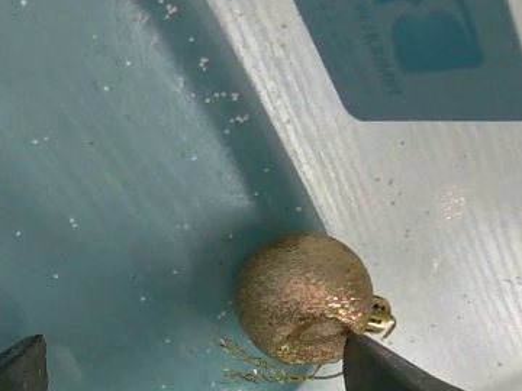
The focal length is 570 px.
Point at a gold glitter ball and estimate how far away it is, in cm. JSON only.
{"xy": [305, 291], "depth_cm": 14.8}
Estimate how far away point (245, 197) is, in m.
0.160
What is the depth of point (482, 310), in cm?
21.8
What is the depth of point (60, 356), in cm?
15.7
